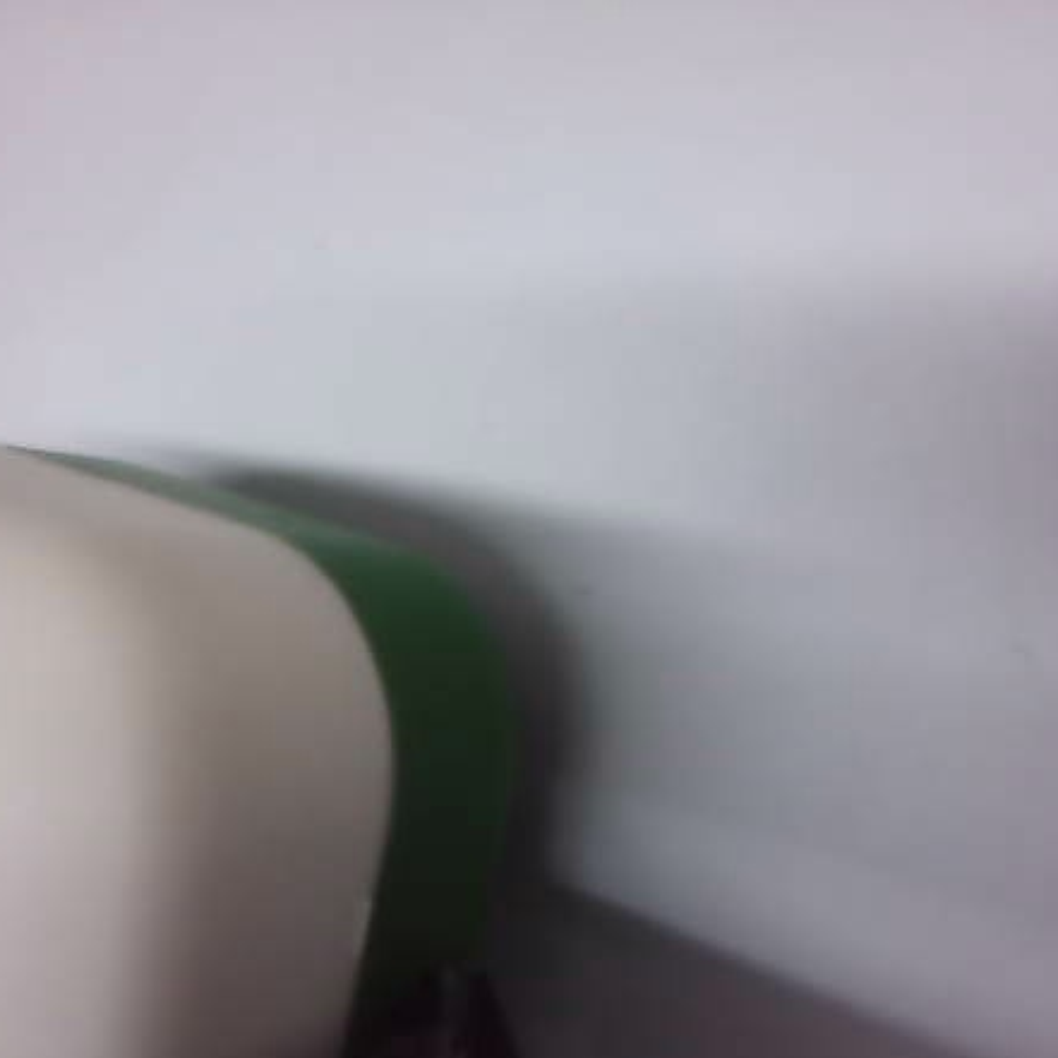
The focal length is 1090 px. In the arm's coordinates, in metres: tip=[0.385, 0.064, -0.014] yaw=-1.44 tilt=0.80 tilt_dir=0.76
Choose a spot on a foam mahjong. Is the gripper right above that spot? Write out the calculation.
Foam mahjong: pixel (68, 795)
Where the gripper would land: (456, 996)
Gap right in the picture ≈ -0.009 m
Gap up in the picture ≈ 0.020 m
Picture right, in the arm's axes = (cos(yaw), sin(yaw)) = (cos(-1.44), sin(-1.44)) = (0.130, -0.991)
Picture up, in the arm's axes = (-sin(yaw), cos(yaw)) = (0.991, 0.130)
Move = gap right · picture right + gap up · picture up = -0.009 · (0.130, -0.991) + 0.020 · (0.991, 0.130) = (0.019, 0.012) m
Goal = tip + move = (0.385, 0.064) + (0.019, 0.012) = (0.404, 0.076) m
Length of the move = √(0.019² + 0.012²) = 0.022 m
Lined up (within 0.02 m)? 0.022 ≥ 0.02, so no
